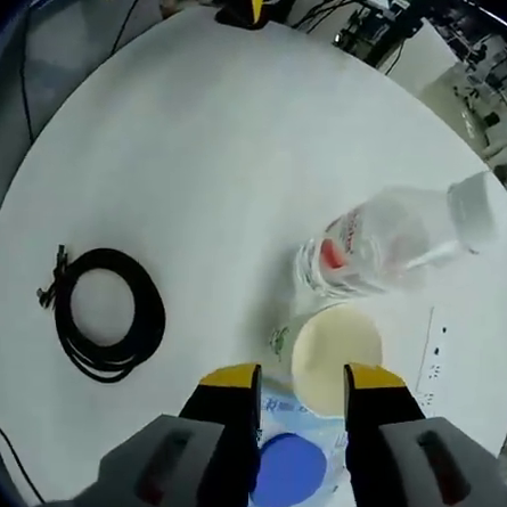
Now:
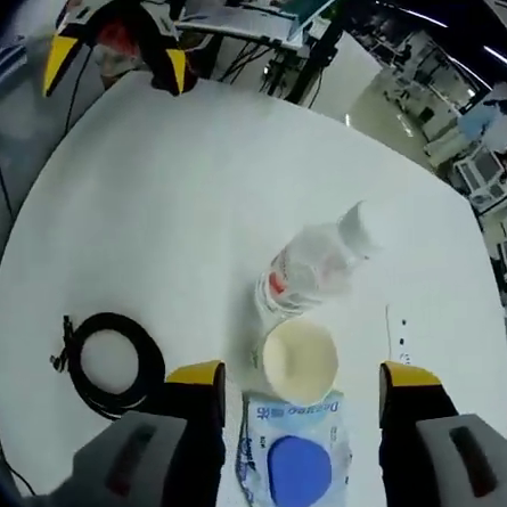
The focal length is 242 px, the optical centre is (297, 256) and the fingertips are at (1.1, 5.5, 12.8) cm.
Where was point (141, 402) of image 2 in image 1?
[128, 361]
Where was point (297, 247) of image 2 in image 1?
[370, 214]
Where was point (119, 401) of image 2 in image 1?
[104, 354]
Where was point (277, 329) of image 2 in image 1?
[320, 314]
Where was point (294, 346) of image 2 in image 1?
[331, 336]
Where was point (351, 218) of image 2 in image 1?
[474, 191]
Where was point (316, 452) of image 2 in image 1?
[313, 455]
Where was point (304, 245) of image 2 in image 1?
[377, 214]
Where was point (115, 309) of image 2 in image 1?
[120, 247]
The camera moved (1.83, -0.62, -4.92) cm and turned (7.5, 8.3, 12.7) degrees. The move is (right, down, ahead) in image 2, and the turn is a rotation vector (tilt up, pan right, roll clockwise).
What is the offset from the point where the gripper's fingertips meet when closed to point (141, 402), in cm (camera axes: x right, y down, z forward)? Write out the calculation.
In image 1: (128, 361)
Lens distortion: too large to triangulate
Depth by eye ≈ 16.2 cm
Right of the camera ≈ -15.0 cm
Down from the camera ≈ 14.0 cm
From the fingertips = (right, down, depth) − fingertips = (-15.0, 14.0, 16.2) − (1.1, 5.5, 12.8) = (-16.1, 8.5, 3.4) cm
Between the fingers? no
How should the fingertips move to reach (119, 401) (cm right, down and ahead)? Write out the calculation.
In image 1: (104, 354)
Lens distortion: too large to triangulate
Depth by eye ≈ 15.0 cm
Right of the camera ≈ -17.1 cm
Down from the camera ≈ 13.9 cm
From the fingertips = (right, down, depth) − fingertips = (-17.1, 13.9, 15.0) − (1.1, 5.5, 12.8) = (-18.2, 8.4, 2.2) cm
Between the fingers? no
